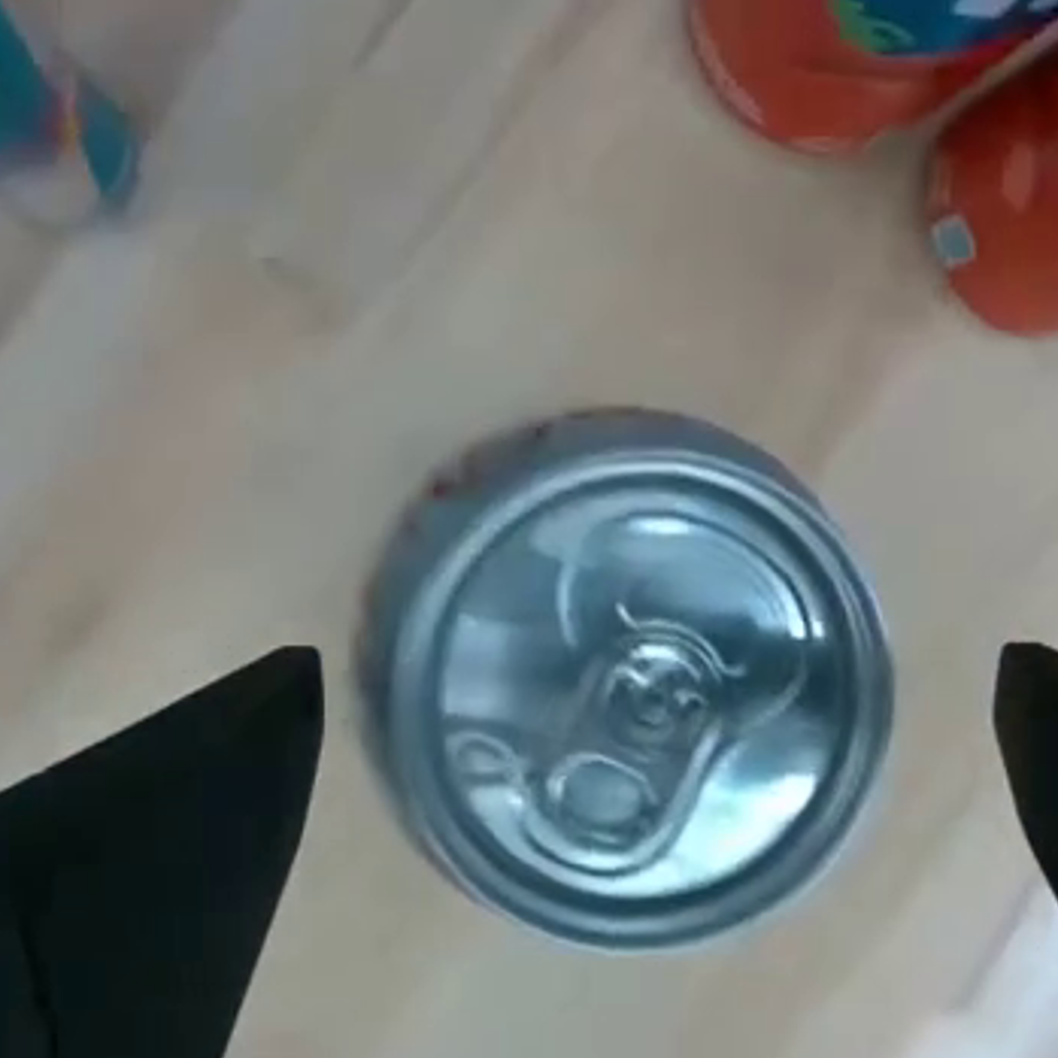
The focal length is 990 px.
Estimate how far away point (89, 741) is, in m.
0.347
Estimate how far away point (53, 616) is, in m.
0.344
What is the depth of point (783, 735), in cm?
19.1
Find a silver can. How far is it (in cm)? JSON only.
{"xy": [632, 719], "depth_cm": 18.6}
